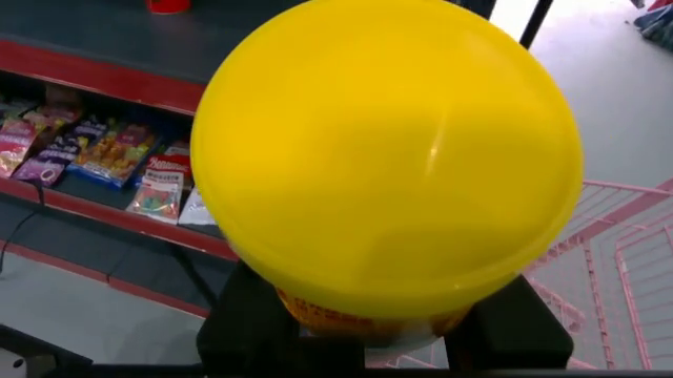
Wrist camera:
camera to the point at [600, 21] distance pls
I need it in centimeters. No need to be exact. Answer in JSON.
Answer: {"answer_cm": 269}
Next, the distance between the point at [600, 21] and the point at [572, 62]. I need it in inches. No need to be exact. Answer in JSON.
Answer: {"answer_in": 28}
